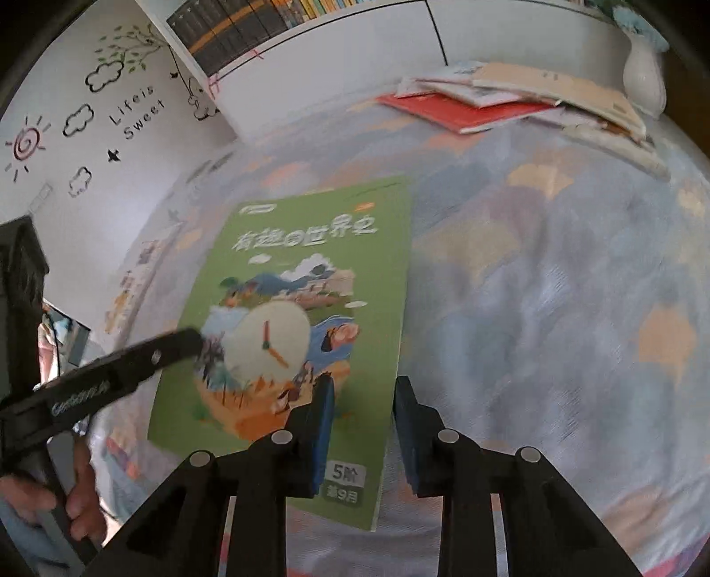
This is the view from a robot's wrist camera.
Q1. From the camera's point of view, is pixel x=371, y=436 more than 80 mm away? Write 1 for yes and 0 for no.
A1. 1

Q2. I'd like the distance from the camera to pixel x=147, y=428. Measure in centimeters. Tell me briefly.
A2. The range from the camera to pixel x=147, y=428 is 17.4 cm.

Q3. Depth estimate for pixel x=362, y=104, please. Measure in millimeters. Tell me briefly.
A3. Seen from the camera, pixel x=362, y=104 lies at a depth of 328 mm.

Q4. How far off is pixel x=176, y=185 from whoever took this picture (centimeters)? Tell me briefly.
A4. The camera sees pixel x=176, y=185 at a depth of 56.6 cm.

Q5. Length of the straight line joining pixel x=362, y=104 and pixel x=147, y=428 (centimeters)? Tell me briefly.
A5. From pixel x=362, y=104 to pixel x=147, y=428 it is 49.0 cm.

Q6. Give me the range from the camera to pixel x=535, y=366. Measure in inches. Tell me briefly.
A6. Relative to the camera, pixel x=535, y=366 sits at a depth of 4.1 in.

